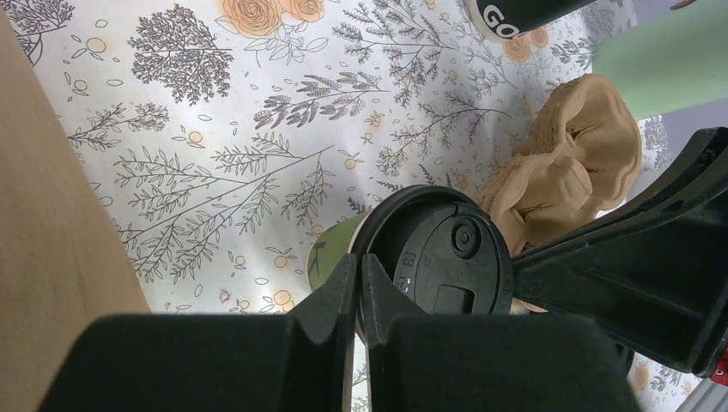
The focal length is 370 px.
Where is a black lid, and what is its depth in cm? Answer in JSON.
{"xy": [433, 238], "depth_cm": 15.5}
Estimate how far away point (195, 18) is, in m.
0.238
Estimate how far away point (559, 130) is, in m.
0.292
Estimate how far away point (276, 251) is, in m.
0.249
